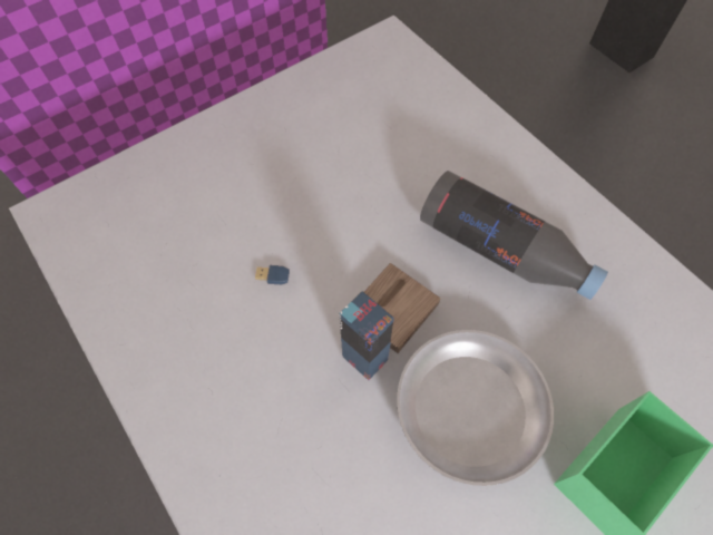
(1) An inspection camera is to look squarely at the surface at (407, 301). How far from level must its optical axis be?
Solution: 90 degrees
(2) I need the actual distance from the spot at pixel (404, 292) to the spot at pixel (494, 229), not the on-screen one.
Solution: 9.9 cm
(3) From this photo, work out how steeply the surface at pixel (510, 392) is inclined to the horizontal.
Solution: 0 degrees
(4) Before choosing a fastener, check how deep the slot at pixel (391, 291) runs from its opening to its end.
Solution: 0.5 cm
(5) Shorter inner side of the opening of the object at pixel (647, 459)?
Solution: 5.1 cm
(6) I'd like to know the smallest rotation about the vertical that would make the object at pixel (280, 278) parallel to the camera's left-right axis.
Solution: 6 degrees
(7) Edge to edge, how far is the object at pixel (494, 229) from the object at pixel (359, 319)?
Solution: 12.6 cm
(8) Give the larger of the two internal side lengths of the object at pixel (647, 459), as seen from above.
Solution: 8.6 cm
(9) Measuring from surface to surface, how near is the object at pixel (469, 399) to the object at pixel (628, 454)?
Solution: 2.2 cm
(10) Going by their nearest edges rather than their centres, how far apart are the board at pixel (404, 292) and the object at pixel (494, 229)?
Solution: 5.4 cm
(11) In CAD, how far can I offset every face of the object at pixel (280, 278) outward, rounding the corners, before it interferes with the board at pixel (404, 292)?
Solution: 6.7 cm
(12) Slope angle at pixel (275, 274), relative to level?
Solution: 1 degree
